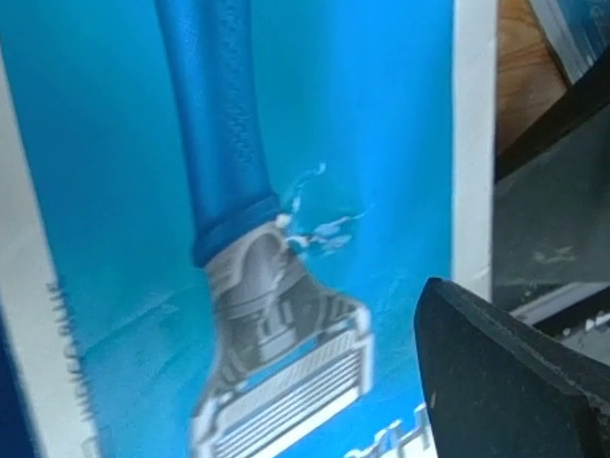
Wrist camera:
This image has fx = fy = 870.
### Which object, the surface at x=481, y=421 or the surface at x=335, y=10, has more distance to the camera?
the surface at x=335, y=10

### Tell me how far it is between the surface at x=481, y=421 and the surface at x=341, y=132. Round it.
2 in

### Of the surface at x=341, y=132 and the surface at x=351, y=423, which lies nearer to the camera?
the surface at x=341, y=132

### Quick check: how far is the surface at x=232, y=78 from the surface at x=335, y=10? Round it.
1 in

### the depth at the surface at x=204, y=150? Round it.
6 in

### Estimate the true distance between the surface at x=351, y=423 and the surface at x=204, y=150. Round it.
3 in

